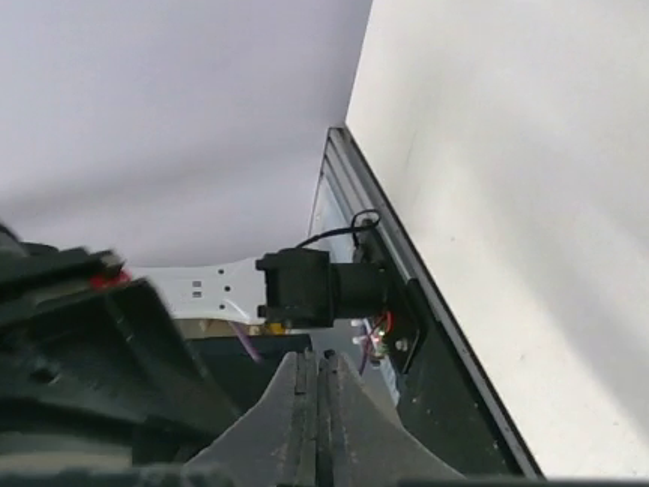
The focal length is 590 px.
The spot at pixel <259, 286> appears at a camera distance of 61.7 cm.
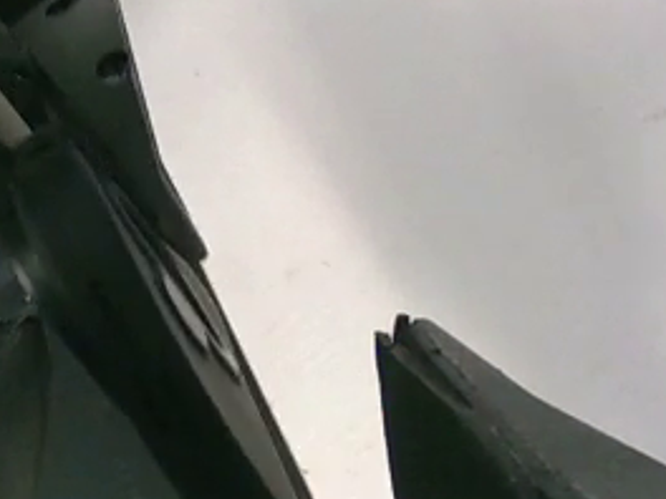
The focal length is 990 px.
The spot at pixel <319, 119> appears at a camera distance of 51.1 cm.
